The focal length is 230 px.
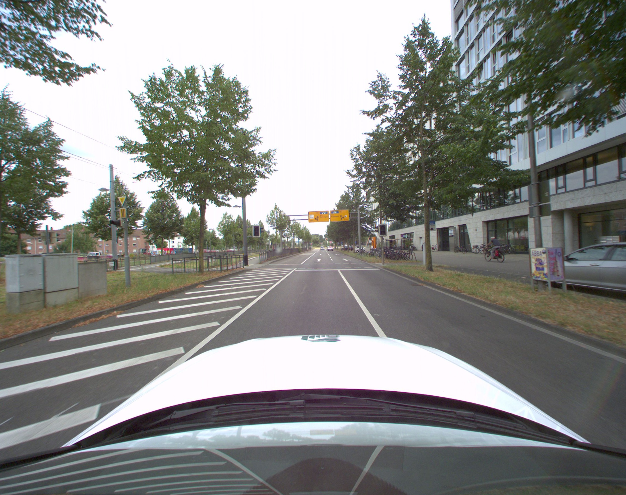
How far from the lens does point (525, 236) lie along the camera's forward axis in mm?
26932

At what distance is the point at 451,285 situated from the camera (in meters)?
7.73

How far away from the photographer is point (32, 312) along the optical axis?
5.47 m

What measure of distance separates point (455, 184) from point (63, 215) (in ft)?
117

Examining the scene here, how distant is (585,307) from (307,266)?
14.9m

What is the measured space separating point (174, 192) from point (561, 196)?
26406 mm

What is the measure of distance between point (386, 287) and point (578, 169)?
22.3m

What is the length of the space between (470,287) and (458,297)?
886mm

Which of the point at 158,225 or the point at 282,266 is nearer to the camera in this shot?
the point at 282,266

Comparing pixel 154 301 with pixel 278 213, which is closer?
pixel 154 301

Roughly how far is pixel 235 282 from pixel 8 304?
6.32 metres

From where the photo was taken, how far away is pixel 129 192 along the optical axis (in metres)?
32.6

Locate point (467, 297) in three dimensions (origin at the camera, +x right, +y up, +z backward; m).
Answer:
(4.20, -1.42, -6.53)

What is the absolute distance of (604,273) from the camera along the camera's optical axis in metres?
6.05

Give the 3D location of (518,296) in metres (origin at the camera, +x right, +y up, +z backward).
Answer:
(5.09, -1.27, -5.93)

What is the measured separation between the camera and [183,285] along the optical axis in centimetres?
870

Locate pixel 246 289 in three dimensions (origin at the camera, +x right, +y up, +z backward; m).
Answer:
(-2.63, -1.58, -8.64)

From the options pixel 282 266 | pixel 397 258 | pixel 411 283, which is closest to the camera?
pixel 411 283

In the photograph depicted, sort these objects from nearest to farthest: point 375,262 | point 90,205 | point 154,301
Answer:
point 154,301
point 375,262
point 90,205

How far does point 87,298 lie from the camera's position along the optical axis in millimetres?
6891

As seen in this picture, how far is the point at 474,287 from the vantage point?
7.20 m

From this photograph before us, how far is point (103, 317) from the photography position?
5271mm
